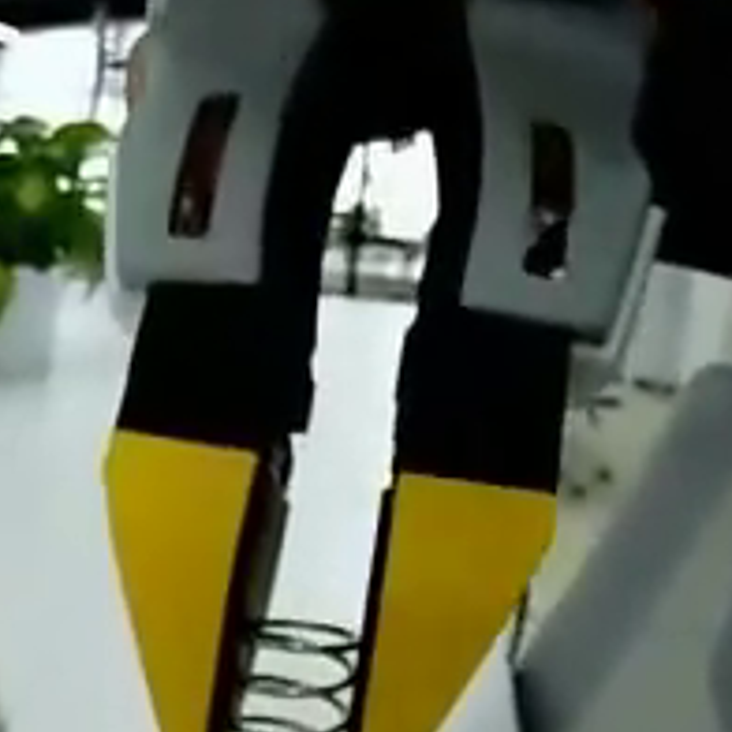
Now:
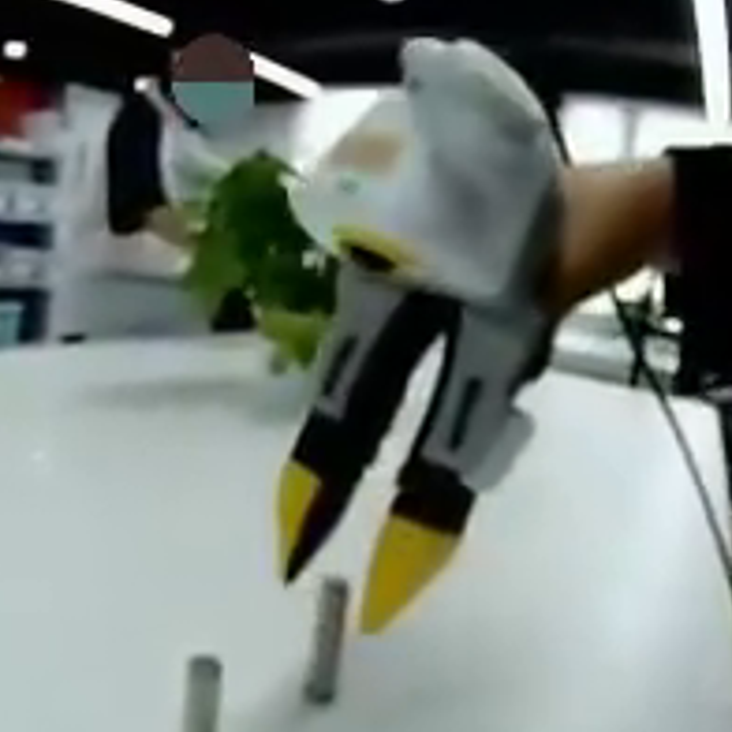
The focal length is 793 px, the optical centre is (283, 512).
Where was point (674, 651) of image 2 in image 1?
hidden
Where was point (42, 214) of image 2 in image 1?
out of view
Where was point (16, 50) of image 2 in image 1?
out of view
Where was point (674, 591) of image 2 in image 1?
hidden
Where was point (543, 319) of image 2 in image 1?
moved
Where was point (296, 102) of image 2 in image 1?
out of view
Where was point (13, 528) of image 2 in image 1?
out of view
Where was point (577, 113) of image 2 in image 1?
hidden
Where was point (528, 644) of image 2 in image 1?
hidden
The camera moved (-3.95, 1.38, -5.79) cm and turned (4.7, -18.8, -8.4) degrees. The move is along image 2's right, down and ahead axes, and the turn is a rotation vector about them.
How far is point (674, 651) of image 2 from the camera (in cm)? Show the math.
In image 1: hidden, so can't triangulate
Depth by eye ~ 42.5 cm
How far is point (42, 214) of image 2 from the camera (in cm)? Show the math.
In image 1: out of view, so can't triangulate
Depth by eye ~ 451.9 cm
